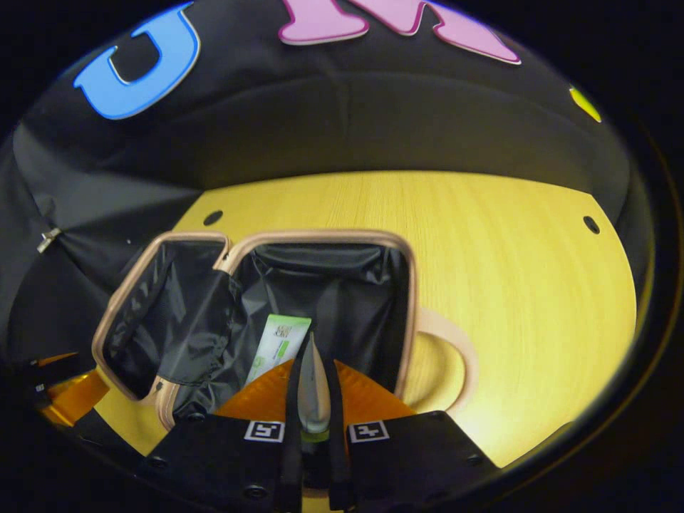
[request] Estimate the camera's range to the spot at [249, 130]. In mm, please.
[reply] 323 millimetres from the camera.
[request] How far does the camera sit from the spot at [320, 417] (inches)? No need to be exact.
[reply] The camera is 3 inches from the spot at [320, 417].
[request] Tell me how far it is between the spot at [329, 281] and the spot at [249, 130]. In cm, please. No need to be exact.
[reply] 33 centimetres
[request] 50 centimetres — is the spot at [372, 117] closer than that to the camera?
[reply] yes
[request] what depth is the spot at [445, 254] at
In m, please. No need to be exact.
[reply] Maybe 0.30 metres.
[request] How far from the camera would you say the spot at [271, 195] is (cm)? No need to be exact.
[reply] 48 centimetres.
